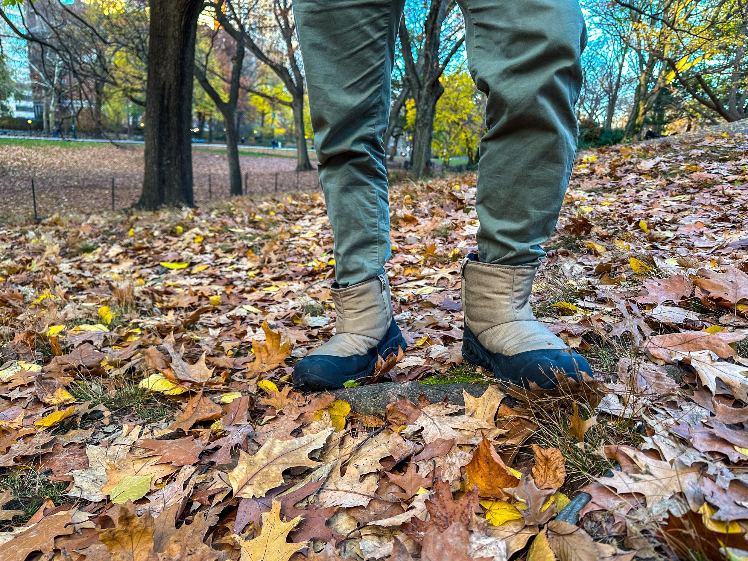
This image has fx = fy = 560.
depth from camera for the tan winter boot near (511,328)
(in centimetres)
78.8 centimetres

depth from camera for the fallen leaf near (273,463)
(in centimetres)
72.7 centimetres

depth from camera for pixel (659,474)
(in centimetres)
57.9 centimetres

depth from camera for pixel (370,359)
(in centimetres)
91.8 centimetres

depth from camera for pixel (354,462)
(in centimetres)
73.0 centimetres

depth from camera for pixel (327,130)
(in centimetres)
85.6 centimetres

